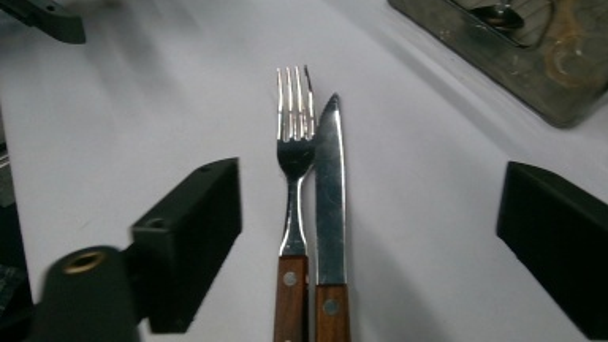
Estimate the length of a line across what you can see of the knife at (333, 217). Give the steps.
Physical size ≈ 1.3 cm
Edge pixels: (317, 217), (344, 217)
Apparent size = 344 − 317 = 27 px
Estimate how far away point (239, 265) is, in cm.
16.1
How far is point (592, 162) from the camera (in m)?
0.164
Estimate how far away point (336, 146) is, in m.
0.182
